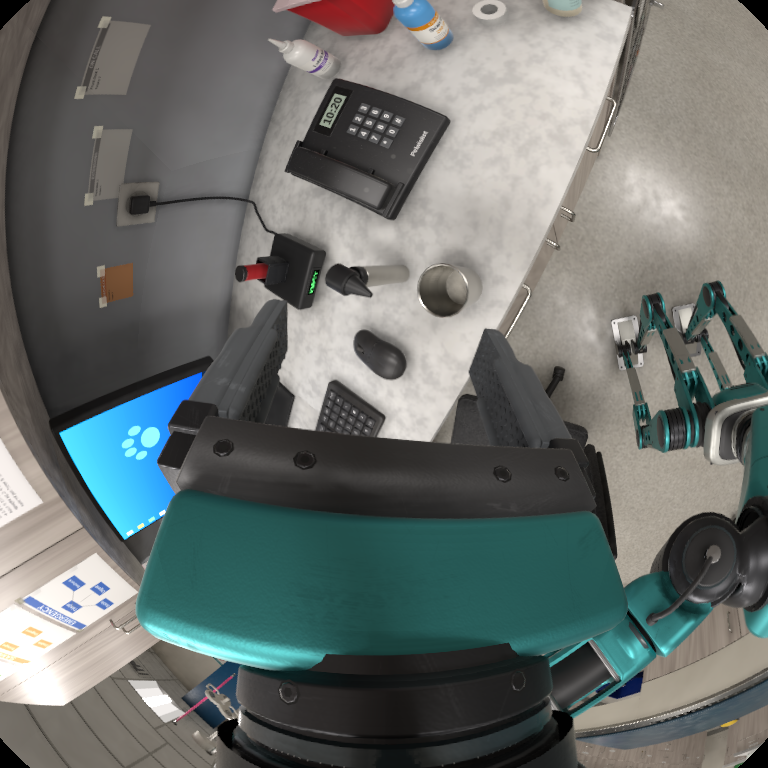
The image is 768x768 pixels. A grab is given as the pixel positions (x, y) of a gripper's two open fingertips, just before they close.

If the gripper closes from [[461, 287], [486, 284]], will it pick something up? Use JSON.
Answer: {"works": true}

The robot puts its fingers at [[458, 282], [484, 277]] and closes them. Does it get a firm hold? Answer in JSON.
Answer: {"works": true}

